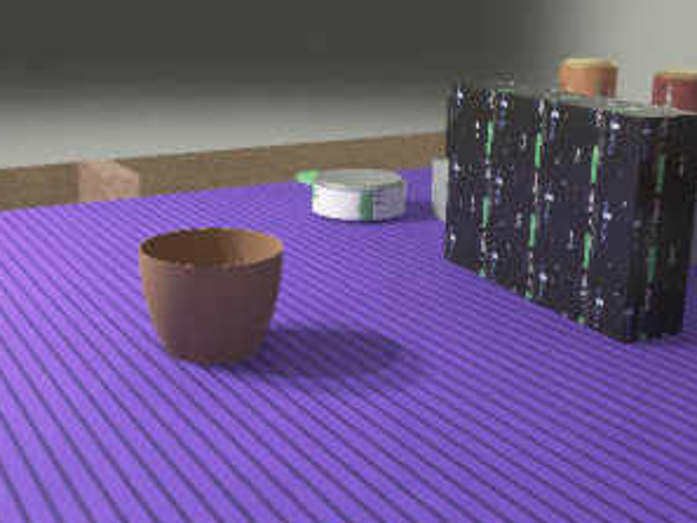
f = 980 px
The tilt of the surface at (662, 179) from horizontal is 90 degrees.
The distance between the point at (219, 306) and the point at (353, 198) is 13.6 inches.
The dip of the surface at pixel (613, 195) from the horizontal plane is 90 degrees.
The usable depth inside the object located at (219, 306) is 2.2 inches.
